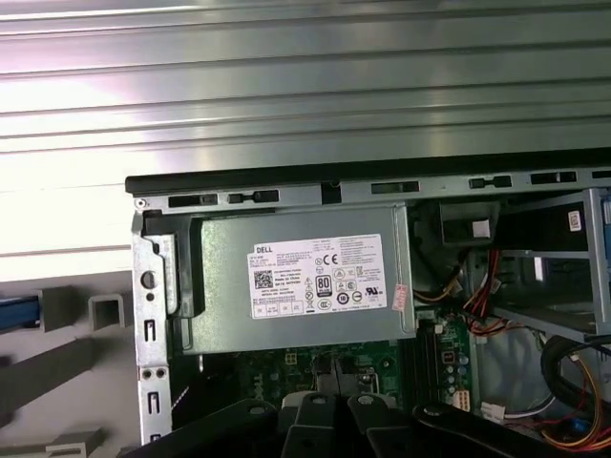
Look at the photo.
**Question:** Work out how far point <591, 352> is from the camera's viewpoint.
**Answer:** About 370mm from the camera.

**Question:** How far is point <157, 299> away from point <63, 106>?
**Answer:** I get 289mm.

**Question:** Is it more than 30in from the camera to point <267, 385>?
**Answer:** no

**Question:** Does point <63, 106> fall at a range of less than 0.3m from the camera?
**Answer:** no

